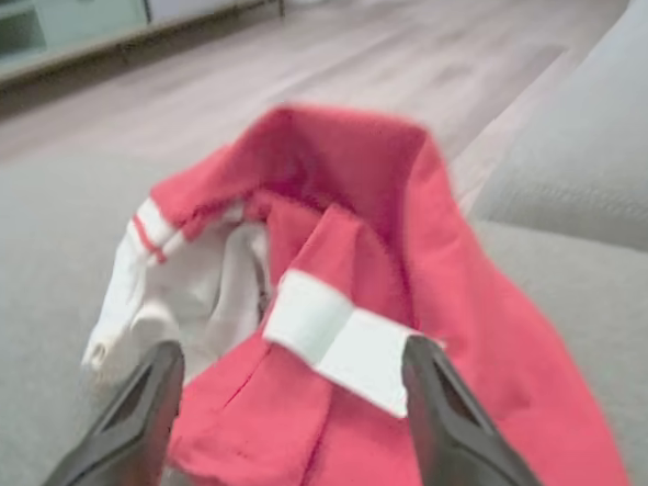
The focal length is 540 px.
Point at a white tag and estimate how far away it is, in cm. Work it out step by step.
Position in the image: (350, 341)
Edges: (327, 377), (363, 310)
Size in the image = √((363 - 327)² + (377 - 310)²) = 76 px
True size ≈ 2.6 cm
Depth = focal length × true size / size in the image = 540 × 2.6 / 76 = 18.5 cm
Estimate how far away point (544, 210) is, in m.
0.450
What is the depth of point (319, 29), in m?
2.465
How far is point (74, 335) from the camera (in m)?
0.264
